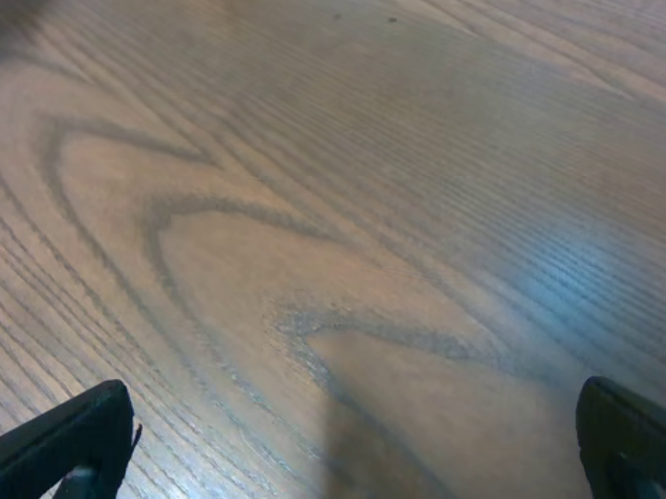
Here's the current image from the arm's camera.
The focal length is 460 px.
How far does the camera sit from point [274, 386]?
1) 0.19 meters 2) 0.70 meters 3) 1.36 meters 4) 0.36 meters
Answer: 1
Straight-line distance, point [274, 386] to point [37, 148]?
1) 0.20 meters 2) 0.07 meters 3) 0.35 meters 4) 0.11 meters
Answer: 1
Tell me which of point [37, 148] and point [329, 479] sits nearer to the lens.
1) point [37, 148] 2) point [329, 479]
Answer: 2
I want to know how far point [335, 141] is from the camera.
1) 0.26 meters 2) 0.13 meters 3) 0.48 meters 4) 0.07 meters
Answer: 1
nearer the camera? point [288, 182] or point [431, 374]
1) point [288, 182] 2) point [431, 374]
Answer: 2
